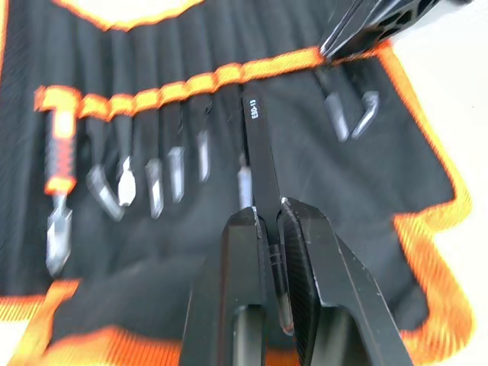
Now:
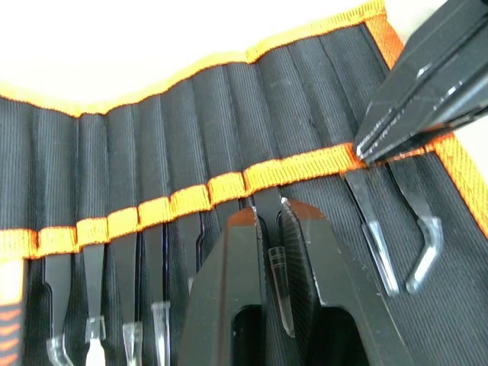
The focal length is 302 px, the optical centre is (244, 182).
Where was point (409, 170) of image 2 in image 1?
[358, 67]
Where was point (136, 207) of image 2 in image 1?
[158, 88]
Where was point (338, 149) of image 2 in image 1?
[310, 50]
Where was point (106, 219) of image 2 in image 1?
[134, 96]
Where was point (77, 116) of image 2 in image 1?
[103, 27]
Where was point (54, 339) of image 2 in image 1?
[96, 166]
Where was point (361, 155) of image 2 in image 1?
[325, 52]
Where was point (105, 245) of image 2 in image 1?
[133, 117]
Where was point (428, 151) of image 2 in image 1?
[372, 55]
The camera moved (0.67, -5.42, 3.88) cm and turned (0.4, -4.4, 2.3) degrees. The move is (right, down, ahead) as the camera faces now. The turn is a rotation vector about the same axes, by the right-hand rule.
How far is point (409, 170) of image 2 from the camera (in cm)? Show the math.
Same point in image 1: (358, 67)
Lens distortion: small
Without the rotation = (358, 67) rotated by (-0.4, 4.4, -2.3) degrees = (380, 61)
Parallax in y = 61 - 170 = -109 px
Pixels from centre = 61 - 182 = -121 px
Depth = (focal length × move down - pixels from centre × move ahead) / parallax = (302 × (-5.42) - (-121) × 3.88) / (-109) = (-1636.84 - (-469.48)) / (-109) = -1167.36 / (-109) = 10.7 cm
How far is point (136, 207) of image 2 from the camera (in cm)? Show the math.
Same point in image 1: (158, 88)
Lens distortion: small
Without the rotation = (158, 88) rotated by (-0.4, 4.4, -2.3) degrees = (179, 95)
Parallax in y = 95 - 207 = -112 px
Pixels from centre = 95 - 182 = -87 px
Depth = (focal length × move down - pixels from centre × move ahead) / parallax = (302 × (-5.42) - (-87) × 3.88) / (-112) = (-1636.84 - (-337.56)) / (-112) = -1299.28 / (-112) = 11.6 cm
